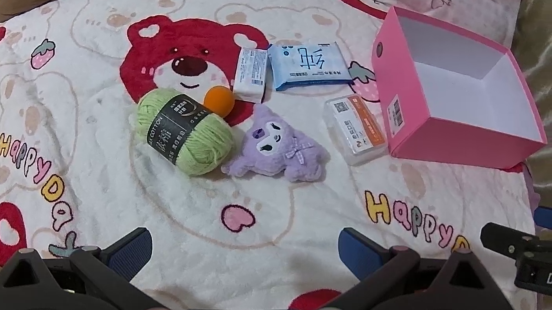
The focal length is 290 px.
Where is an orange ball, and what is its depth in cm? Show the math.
Location: (219, 98)
Opposite edges: (207, 91), (232, 107)
Apparent size = √((232 - 207)² + (107 - 91)²) = 30 px
Physical size ≈ 4.0 cm
Distance from the camera = focal length × physical size / apparent size = 290 × 4.0 / 30 = 38.7 cm
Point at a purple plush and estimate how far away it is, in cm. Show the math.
Location: (272, 147)
Opposite edges: (244, 139), (318, 178)
Apparent size = √((318 - 244)² + (178 - 139)²) = 84 px
Physical size ≈ 9.9 cm
Distance from the camera = focal length × physical size / apparent size = 290 × 9.9 / 84 = 34.2 cm
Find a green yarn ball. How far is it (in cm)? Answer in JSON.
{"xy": [209, 144], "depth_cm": 30.2}
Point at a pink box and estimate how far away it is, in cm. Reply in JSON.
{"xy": [457, 101], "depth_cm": 41.4}
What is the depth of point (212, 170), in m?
0.331
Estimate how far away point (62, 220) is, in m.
0.305
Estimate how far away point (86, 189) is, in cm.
33.0
